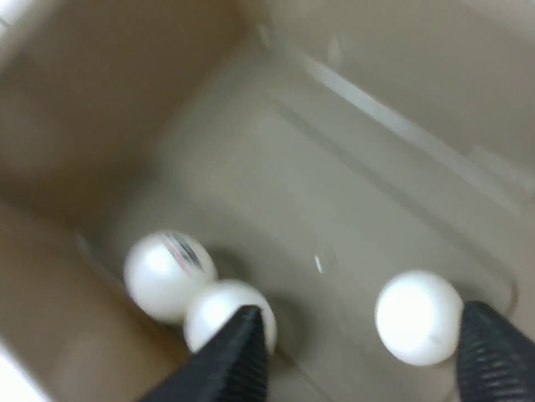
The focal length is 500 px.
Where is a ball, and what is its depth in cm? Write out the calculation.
Location: (169, 268)
Edge pixels: (133, 246), (195, 296)
Size in the image = √((195 - 133)² + (296 - 246)²) = 80 px
Physical size ≈ 4.0 cm
Distance from the camera = focal length × physical size / size in the image = 500 × 4.0 / 80 = 25.0 cm
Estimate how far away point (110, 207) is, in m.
0.296
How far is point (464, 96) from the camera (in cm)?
25.0
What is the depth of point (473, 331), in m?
0.103
